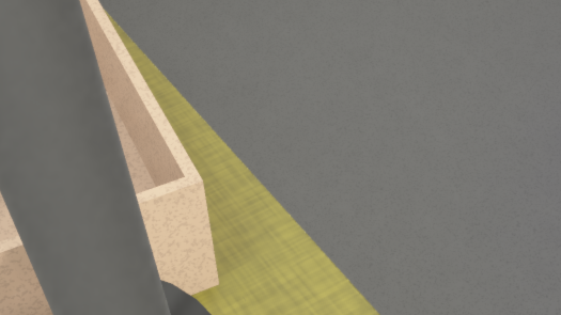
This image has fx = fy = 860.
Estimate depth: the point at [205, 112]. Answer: 2311 mm
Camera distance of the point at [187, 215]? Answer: 649 mm
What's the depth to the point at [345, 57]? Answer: 2459 mm
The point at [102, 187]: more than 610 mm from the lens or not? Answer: no
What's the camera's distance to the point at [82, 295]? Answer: 351 mm
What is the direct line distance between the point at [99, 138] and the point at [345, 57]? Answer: 2177 mm
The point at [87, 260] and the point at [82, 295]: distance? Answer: 20 mm
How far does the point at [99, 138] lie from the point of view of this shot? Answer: 315 mm
